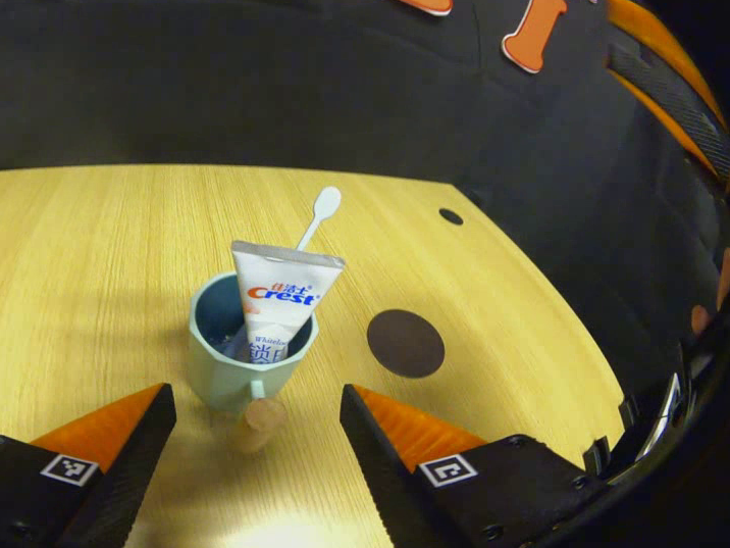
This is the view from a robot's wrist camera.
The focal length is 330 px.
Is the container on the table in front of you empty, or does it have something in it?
It has things in it
What's the distance to the dark round coaster at (x=407, y=343) from the camera position? Answer in meters. Digits only.
0.355
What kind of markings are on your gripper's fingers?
Each finger carries a small square black-and-white marker.
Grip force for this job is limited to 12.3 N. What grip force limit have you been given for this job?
My grip force is limited to 12.3 N.
Looking at this photo, what's the depth of the spot at pixel (x=507, y=248)? Answer in meters. Digits only.
0.667
How much distance separates the camera from the white toothpaste tube at (x=280, y=291)? Answer in meters. Digits only.
0.137
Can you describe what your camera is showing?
A pale blue-green cup holding a Crest toothpaste tube and a white-handled item stands on a light wooden table, with your black and orange gripper fingers in front of it.
